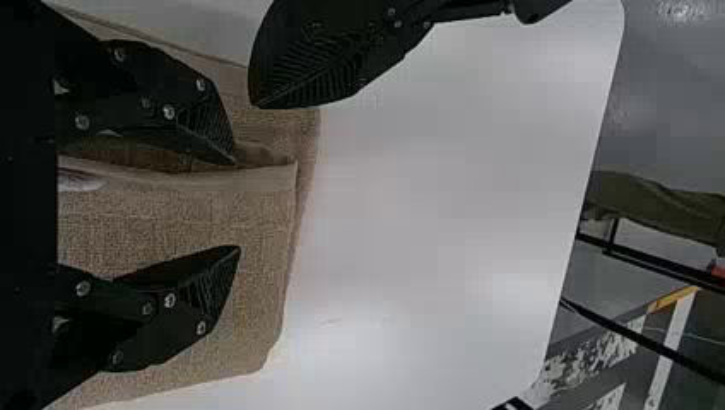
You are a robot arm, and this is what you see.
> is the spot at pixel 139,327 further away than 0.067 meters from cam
yes
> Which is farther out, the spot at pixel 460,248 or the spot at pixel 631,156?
the spot at pixel 631,156
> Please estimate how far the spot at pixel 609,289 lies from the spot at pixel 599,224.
approx. 0.740 meters
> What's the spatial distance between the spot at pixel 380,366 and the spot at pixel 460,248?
approx. 0.156 meters
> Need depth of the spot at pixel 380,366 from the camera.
approx. 0.396 meters
